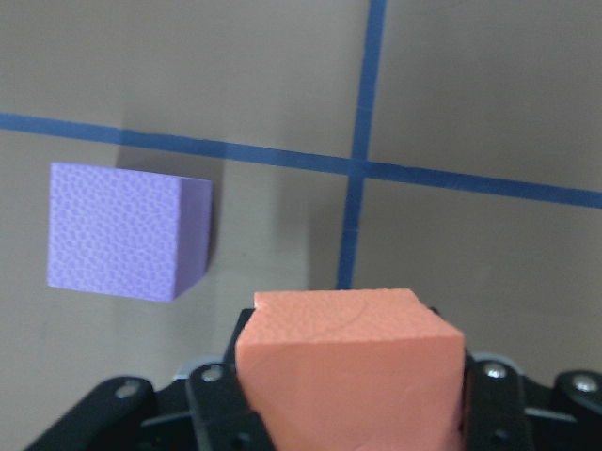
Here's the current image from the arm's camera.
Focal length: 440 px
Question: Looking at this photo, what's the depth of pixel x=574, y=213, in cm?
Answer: Estimated at 26.6cm.

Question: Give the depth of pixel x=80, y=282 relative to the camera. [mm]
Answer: Close to 206mm.

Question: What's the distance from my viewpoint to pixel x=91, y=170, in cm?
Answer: Roughly 20.1cm from the viewpoint.

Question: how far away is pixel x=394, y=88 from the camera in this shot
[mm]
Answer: About 262mm.

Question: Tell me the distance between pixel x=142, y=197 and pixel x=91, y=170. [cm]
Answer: It's about 2.6cm.

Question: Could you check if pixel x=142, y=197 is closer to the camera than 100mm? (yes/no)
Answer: No

